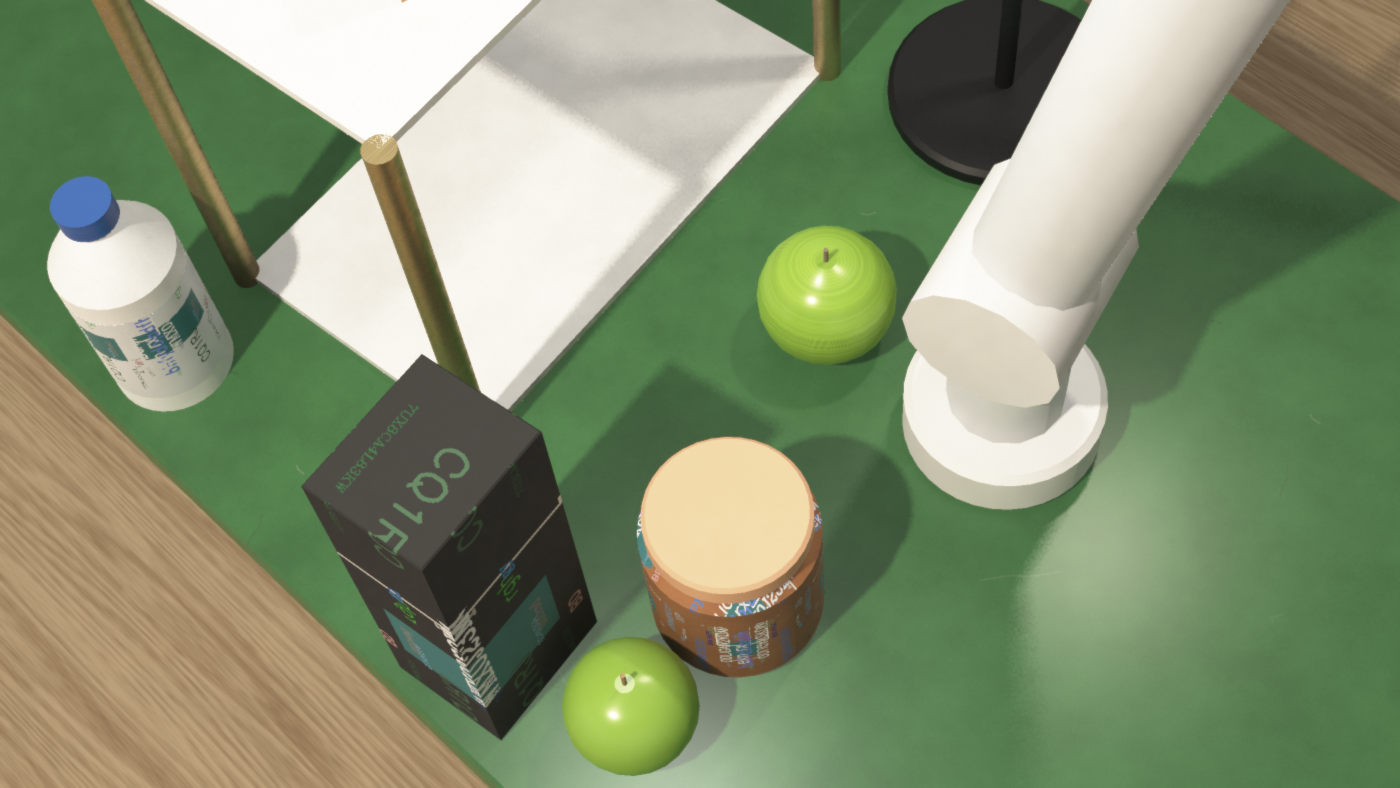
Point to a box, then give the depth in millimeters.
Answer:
[457, 543], 804 millimeters

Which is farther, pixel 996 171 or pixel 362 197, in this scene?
pixel 362 197

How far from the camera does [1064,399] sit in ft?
3.252

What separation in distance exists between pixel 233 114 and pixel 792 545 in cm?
48.1

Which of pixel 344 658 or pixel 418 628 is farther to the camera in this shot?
pixel 344 658

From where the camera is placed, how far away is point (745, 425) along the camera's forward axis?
1.044 meters

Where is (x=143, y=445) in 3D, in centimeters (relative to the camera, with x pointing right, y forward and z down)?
(-30.1, 106.5, 2.8)

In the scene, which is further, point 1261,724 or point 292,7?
point 1261,724

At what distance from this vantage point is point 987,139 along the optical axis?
3.630 feet

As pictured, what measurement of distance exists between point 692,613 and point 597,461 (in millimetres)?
155

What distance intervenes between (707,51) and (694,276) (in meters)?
0.153

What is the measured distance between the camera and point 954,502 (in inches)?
39.94

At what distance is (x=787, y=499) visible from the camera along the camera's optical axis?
907 mm

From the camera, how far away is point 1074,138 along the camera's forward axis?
0.757m

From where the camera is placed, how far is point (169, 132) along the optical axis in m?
0.981

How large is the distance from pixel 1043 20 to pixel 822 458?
0.306 meters

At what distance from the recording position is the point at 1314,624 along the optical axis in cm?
96.9

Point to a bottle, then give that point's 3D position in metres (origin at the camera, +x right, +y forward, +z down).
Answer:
[137,297], at (-0.280, 0.981, -0.048)

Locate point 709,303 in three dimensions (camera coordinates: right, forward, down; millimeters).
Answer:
(5, 1083, -50)
